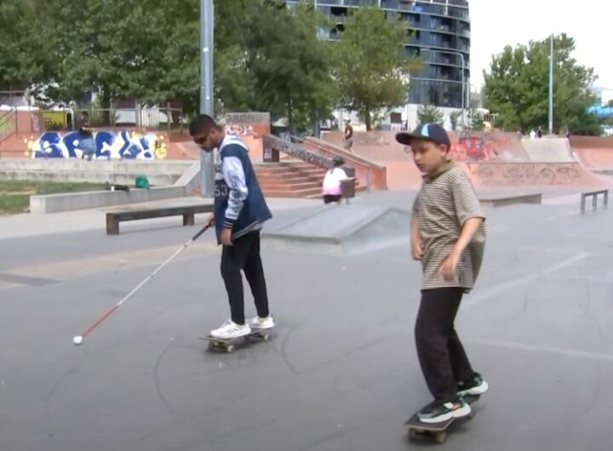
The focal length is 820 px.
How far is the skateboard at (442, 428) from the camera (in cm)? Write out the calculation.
Edge pixels: (404, 424), (479, 398)
Physical size ≈ 41.6 cm
Apparent size = sqrt((479 - 404)^2 + (424 - 398)^2) = 79 px
Distance from the camera = focal length * physical size / apparent size = 820 * 41.6 / 79 = 431.8 cm
